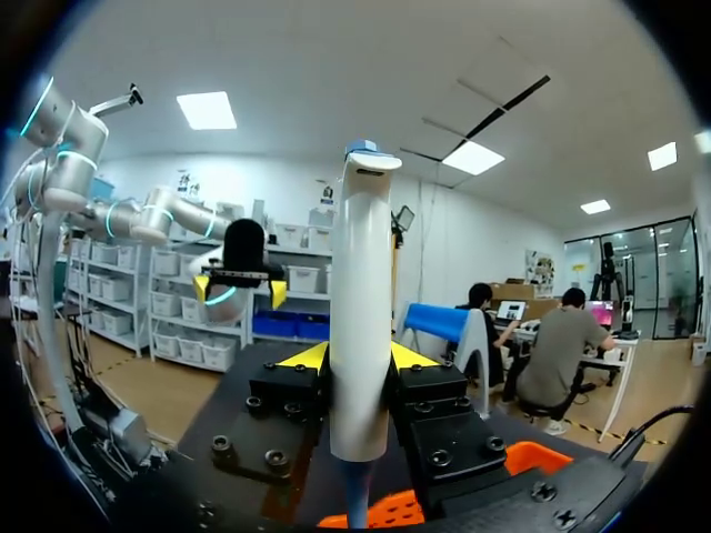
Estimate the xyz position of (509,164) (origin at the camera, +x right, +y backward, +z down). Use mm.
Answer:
(1898, -2377, -1206)

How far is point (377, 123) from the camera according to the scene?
2.068 metres

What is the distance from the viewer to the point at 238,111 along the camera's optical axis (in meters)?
1.788

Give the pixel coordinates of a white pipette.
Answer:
(361, 322)

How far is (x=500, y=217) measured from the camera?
11.820 feet

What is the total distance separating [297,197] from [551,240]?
210.57 inches

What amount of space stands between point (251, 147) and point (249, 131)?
13.84 inches

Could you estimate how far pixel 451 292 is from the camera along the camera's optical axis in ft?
10.304

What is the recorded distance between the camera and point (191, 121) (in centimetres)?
173.4

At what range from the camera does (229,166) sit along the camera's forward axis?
254.6 centimetres

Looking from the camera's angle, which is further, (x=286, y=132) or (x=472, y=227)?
(x=472, y=227)

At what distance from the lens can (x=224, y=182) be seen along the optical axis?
8.268ft

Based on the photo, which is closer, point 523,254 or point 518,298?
point 518,298

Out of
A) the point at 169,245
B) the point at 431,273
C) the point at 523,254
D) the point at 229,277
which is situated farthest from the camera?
the point at 523,254

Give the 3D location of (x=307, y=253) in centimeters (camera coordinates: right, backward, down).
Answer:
(-52.4, -227.6, -5.7)

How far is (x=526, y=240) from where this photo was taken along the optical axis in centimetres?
375.8

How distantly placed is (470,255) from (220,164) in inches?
149.67

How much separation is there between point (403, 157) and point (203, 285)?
2.833 metres
